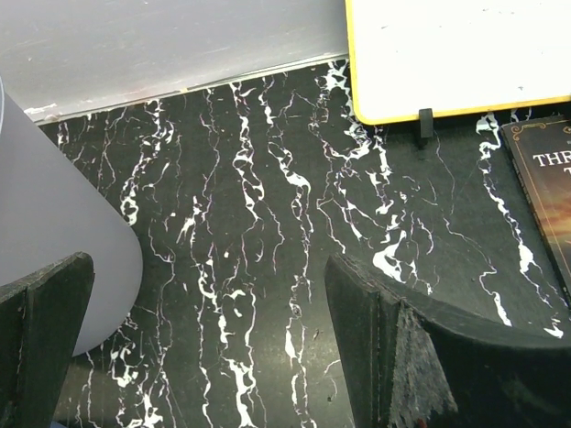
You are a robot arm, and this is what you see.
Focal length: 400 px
How far forward, along the gripper's axis, is the whiteboard at (459, 52) from the tips of the jaws, in cm? Just the number.
Answer: 31.4
is the gripper right of the whiteboard at (459, 52)
Reply YES or NO.
Answer: NO
how much distance between gripper fingers and the book at (565, 151)
I need it in cm. Just the number.
Answer: 43.8
